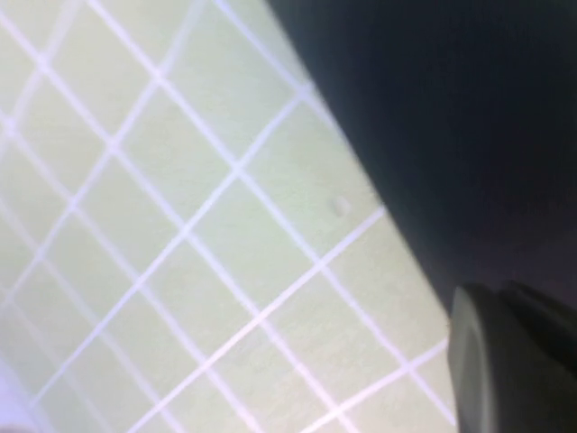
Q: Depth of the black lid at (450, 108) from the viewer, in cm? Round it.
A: 18 cm
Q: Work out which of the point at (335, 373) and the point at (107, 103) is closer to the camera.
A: the point at (335, 373)
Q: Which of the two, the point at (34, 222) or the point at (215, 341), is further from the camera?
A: the point at (34, 222)
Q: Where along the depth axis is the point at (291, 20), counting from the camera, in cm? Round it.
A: 20 cm
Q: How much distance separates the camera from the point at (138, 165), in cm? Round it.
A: 25 cm
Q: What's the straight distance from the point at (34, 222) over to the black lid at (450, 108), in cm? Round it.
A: 22 cm
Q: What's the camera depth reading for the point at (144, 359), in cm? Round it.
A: 27 cm
